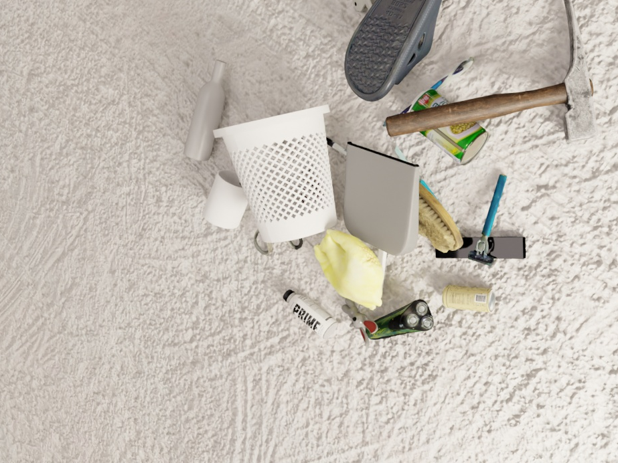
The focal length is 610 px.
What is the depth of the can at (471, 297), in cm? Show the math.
Opposite edges: (442, 296), (494, 301)
True span across the view ~ 8.6 cm
Span in pixels = sqrt((494 - 442)**2 + (301 - 296)**2) = 52 px
Distance from the camera = focal length * true span / span in pixels = 610 * 8.6 / 52 = 100.9 cm
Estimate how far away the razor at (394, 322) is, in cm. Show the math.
Opposite edges: (366, 336), (430, 312)
True span across the view ~ 11.8 cm
Span in pixels = sqrt((430 - 366)**2 + (336 - 312)**2) = 68 px
Distance from the camera = focal length * true span / span in pixels = 610 * 11.8 / 68 = 105.9 cm
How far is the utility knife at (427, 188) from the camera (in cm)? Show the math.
Opposite edges: (394, 144), (456, 233)
True span across the view ~ 18.0 cm
Span in pixels = sqrt((456 - 394)**2 + (233 - 144)**2) = 108 px
Distance from the camera = focal length * true span / span in pixels = 610 * 18.0 / 108 = 101.7 cm
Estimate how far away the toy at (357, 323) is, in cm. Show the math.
Opposite edges: (345, 299), (370, 339)
True span across the view ~ 8.3 cm
Span in pixels = sqrt((370 - 345)**2 + (339 - 299)**2) = 47 px
Distance from the camera = focal length * true span / span in pixels = 610 * 8.3 / 47 = 107.7 cm
